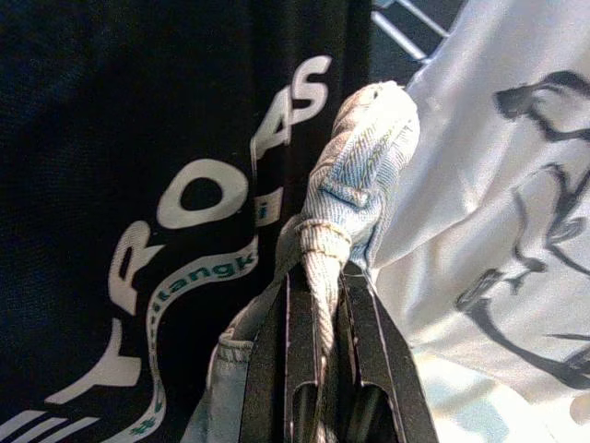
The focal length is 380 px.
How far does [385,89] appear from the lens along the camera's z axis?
10.8cm

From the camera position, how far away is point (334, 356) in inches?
2.98

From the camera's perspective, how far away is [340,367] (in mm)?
74

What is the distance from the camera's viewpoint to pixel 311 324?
7.6 cm

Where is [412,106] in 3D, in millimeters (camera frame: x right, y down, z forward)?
(33, -33, 109)

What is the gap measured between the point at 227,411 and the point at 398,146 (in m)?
0.08

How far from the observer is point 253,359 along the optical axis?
0.07 meters

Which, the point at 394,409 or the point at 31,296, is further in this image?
the point at 31,296

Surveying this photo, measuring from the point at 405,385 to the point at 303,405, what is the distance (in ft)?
0.06

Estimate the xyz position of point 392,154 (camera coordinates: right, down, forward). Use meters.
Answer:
(0.025, -0.017, 0.101)

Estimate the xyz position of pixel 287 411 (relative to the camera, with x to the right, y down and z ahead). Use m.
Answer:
(-0.002, 0.031, 0.060)

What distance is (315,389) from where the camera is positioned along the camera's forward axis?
0.07 m

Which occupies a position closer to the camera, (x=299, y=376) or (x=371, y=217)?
(x=299, y=376)

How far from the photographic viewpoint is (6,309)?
4.79 inches

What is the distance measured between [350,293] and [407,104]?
58mm

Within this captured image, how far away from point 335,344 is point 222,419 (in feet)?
0.14

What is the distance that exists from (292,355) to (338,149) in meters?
0.05

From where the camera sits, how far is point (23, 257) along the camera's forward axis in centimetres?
11.9

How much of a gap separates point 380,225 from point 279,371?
5.0 cm

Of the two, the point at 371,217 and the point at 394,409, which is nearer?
the point at 394,409

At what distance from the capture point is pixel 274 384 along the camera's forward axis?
65 mm
